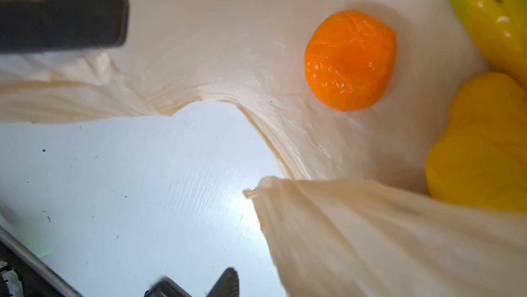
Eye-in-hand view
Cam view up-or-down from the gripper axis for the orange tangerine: Up
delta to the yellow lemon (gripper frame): Right 10 centimeters, up 4 centimeters, forward 4 centimeters
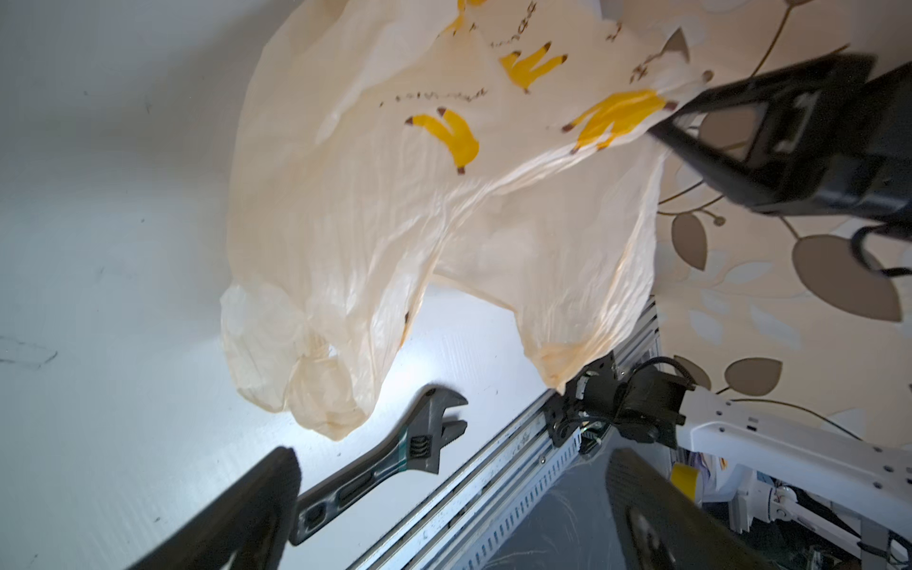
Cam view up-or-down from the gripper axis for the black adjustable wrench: Down
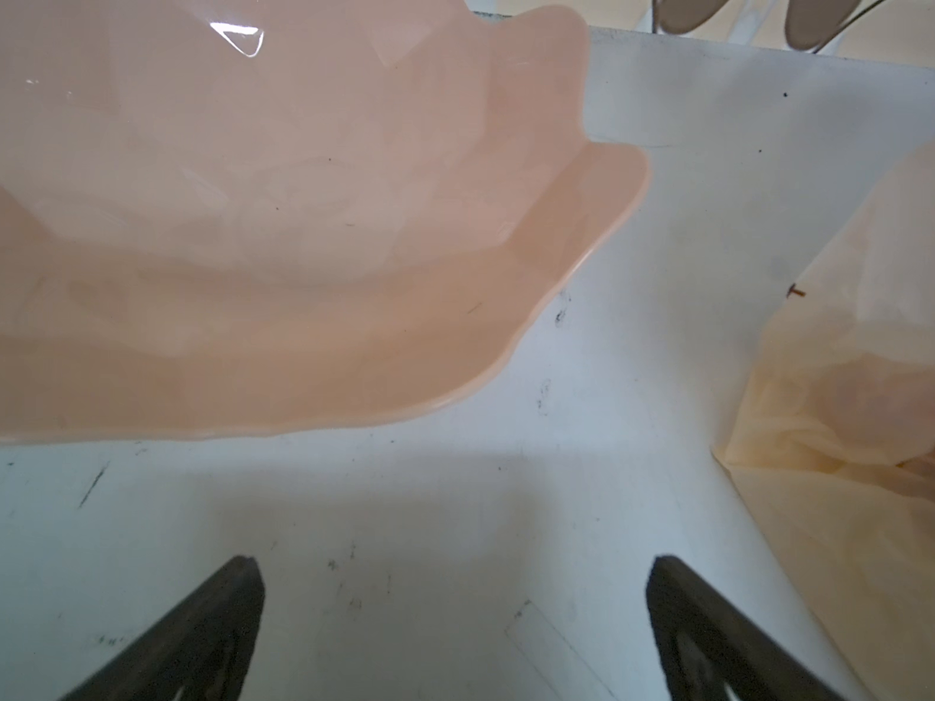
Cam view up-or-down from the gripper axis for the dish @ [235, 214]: Up
